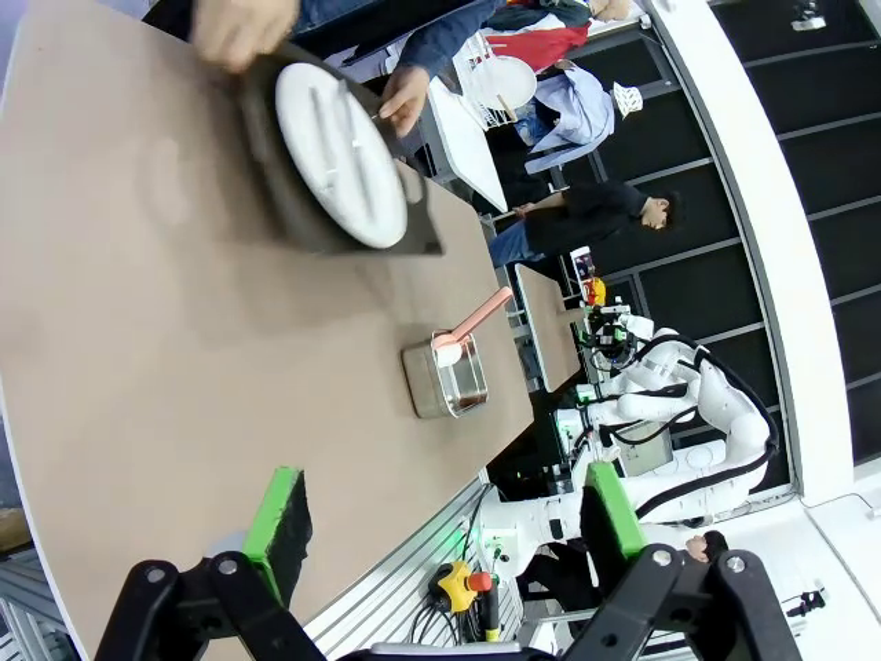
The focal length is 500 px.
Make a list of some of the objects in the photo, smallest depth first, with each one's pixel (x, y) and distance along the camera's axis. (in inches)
- pink handled spatula: [453, 338]; 28.8 in
- square metal container: [456, 390]; 32.9 in
- white round plate: [511, 79]; 65.5 in

